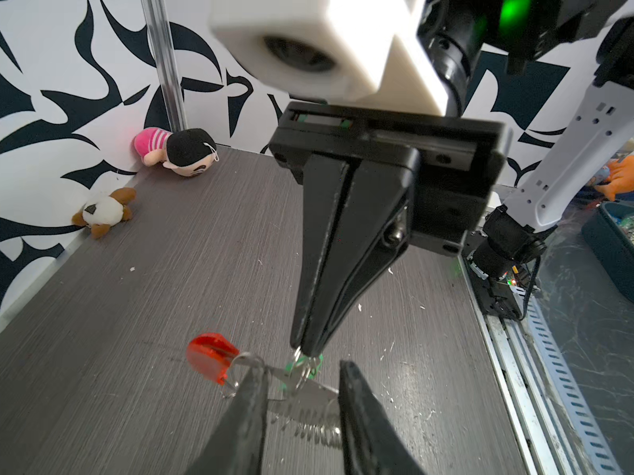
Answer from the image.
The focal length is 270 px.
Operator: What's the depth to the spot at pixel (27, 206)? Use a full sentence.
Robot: In this image, the depth of the spot at pixel (27, 206) is roughly 38 centimeters.
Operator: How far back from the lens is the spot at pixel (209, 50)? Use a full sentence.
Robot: The camera sees the spot at pixel (209, 50) at a depth of 61 centimeters.
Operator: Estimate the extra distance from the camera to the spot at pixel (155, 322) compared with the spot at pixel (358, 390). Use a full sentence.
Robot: Relative to the spot at pixel (358, 390), the spot at pixel (155, 322) is further back by 31 centimeters.
